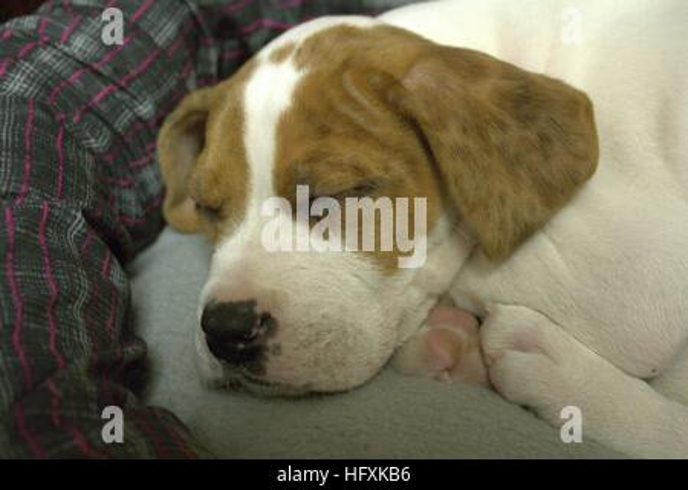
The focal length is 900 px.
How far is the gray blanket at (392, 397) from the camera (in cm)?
31.0
